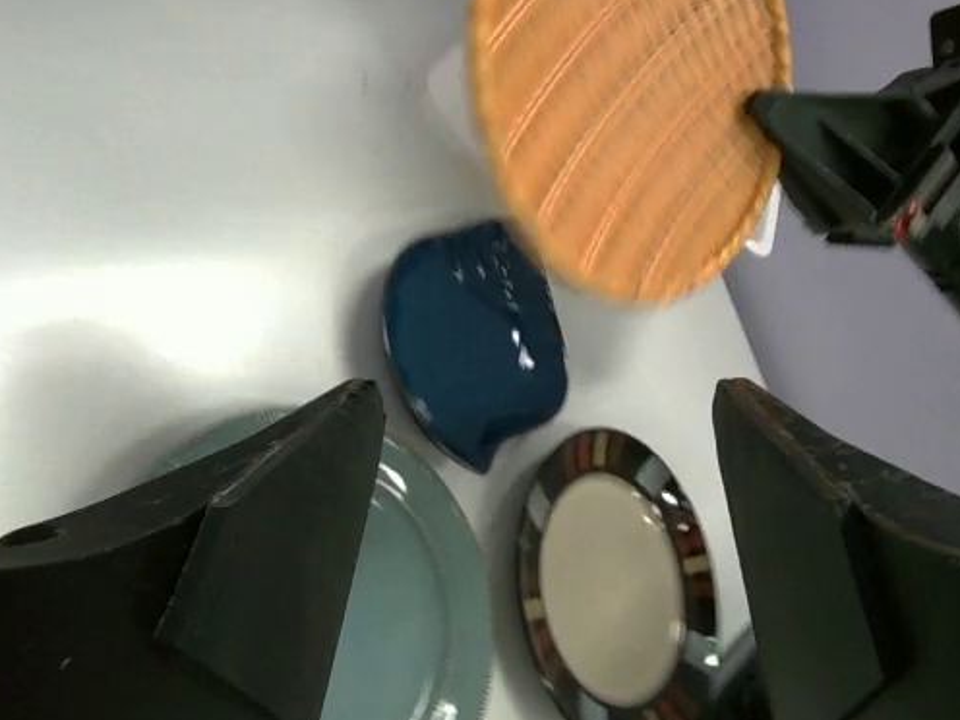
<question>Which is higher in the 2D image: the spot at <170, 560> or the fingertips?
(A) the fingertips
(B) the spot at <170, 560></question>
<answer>(A) the fingertips</answer>
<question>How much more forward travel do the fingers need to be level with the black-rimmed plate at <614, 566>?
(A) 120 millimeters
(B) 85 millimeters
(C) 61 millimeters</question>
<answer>(A) 120 millimeters</answer>
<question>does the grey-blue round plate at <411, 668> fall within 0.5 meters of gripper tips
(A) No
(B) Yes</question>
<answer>(B) Yes</answer>
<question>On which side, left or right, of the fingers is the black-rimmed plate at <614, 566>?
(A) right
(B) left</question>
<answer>(A) right</answer>
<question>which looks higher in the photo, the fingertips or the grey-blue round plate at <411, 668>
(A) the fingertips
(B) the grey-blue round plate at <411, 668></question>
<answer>(A) the fingertips</answer>
